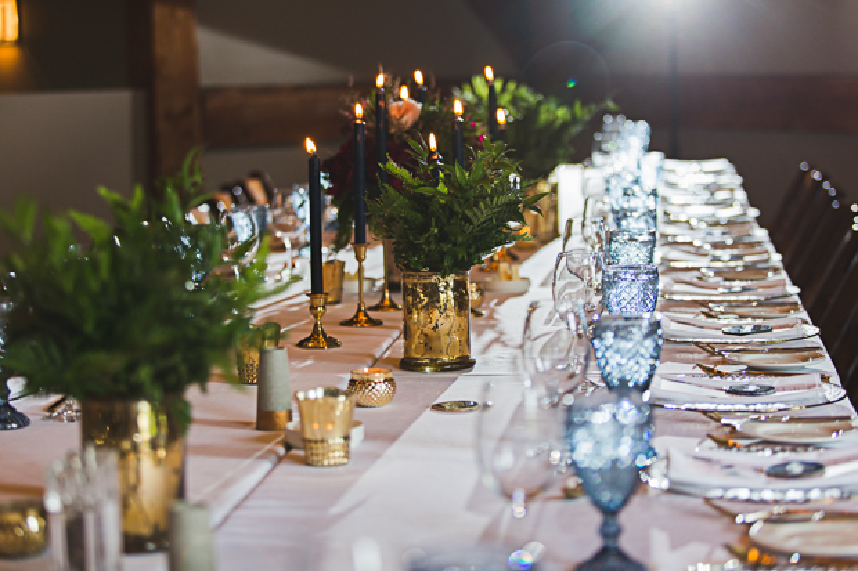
**distance from camera to the gold textured vase at pixel [140, 465], in feet?**
It's roughly 6.3 feet from the lens.

**Camera distance of the black taper candle at pixel [316, 223], in feet?**
Maybe 9.1 feet.

**Quick one: depth of the wine glass at pixel [519, 441], in feet?**
6.2 feet from the camera.

**What's the additional depth of the folded napkin at pixel [718, 336] compared with the charger plate at pixel [753, 403], in feet?**
Looks like 1.6 feet.

**Which has the lower depth value, point [817, 481] or point [428, 241]?**
Point [817, 481], it seems.

**What's the camera depth reading for point [151, 325], in feet?**
Looks like 6.0 feet.

